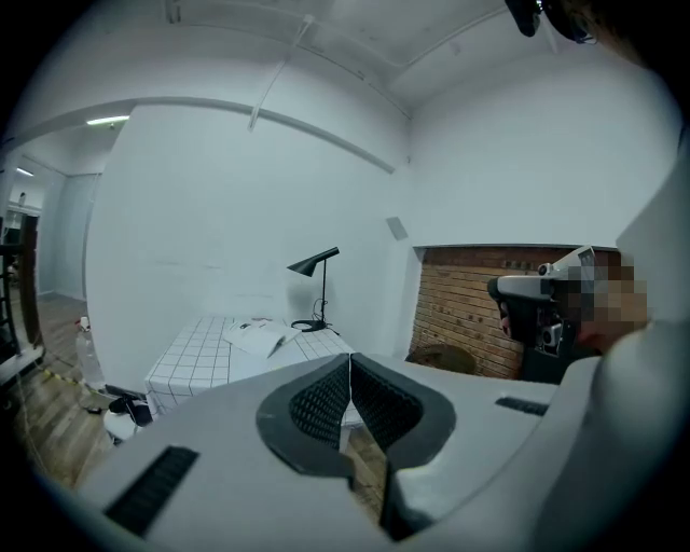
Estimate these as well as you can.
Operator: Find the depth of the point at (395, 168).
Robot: 1.38 metres
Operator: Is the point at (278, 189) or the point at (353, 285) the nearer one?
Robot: the point at (278, 189)
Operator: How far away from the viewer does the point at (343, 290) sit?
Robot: 1.26 metres
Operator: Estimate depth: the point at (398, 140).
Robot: 1.38 metres
